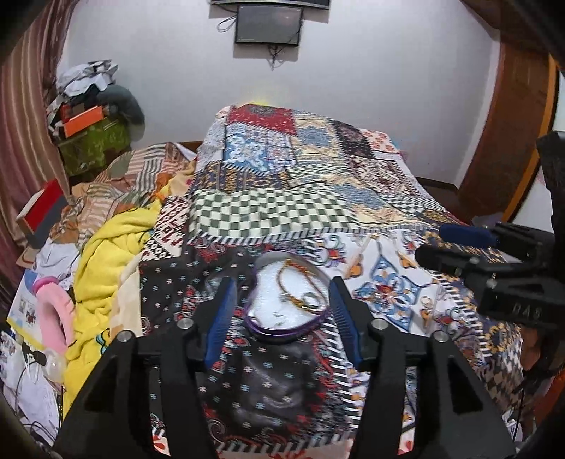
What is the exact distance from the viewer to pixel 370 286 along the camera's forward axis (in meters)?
0.266

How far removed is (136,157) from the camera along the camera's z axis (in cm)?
82.3

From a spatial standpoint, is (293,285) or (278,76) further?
(278,76)

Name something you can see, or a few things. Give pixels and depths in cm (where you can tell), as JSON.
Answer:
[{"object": "heart-shaped tin", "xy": [286, 307], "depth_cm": 21.1}, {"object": "bed", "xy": [283, 212], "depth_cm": 33.1}, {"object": "bracelet", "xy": [300, 290]}]

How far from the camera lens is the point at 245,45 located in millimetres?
1007

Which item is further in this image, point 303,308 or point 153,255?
point 153,255

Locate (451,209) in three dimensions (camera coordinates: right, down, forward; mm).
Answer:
(1598, -175, 1603)

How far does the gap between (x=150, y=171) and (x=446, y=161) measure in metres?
2.424

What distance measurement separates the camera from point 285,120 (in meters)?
0.722

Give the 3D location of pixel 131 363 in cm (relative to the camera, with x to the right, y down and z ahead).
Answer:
(-5.0, 4.5, 4.8)

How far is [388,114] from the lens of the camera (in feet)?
4.522

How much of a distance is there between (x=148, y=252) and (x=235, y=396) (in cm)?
22.2

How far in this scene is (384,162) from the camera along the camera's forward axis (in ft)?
2.323

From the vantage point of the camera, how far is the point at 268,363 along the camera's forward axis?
0.177 m

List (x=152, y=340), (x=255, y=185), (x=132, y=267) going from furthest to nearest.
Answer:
1. (x=255, y=185)
2. (x=132, y=267)
3. (x=152, y=340)

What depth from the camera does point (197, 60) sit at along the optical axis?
3.380 feet

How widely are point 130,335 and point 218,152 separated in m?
0.565

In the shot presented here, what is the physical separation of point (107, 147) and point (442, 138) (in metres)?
2.706
